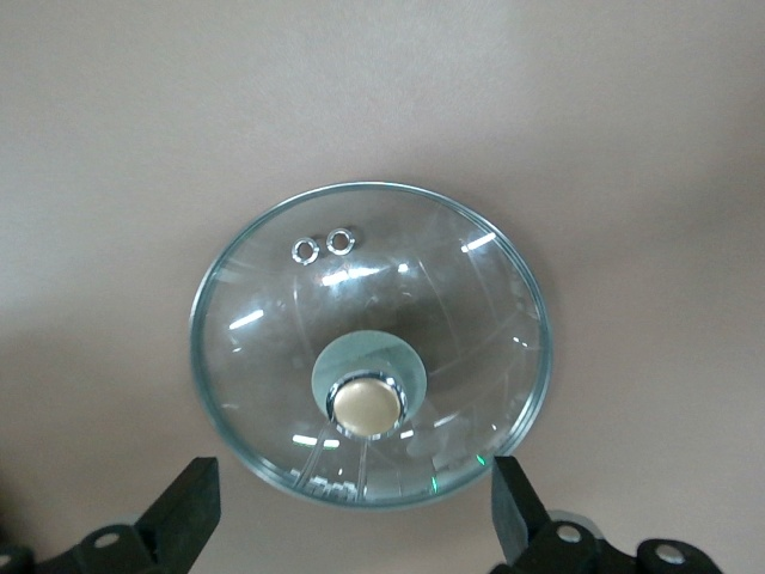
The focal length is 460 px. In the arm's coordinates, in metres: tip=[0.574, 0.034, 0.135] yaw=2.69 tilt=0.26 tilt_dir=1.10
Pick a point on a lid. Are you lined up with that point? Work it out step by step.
Lid: pixel (373, 346)
Where the gripper would land: (370, 313)
Offset right in the image ≈ 0.003 m
Offset up in the image ≈ -0.011 m
Image right, in the arm's axes = (cos(yaw), sin(yaw)) = (cos(2.69), sin(2.69)) = (-0.900, 0.436)
Image up, in the arm's axes = (-sin(yaw), cos(yaw)) = (-0.436, -0.900)
Move = offset right × image right + offset up × image up = 0.003 × (-0.900, 0.436) + (-0.011) × (-0.436, -0.900) = (0.002, 0.011) m
Target = tip + move = (0.574, 0.034) + (0.002, 0.011) = (0.576, 0.045) m
Distance to move = √(0.002² + 0.011²) = 0.011 m
Lined up (within 0.02 m)? 0.011 < 0.02, so yes
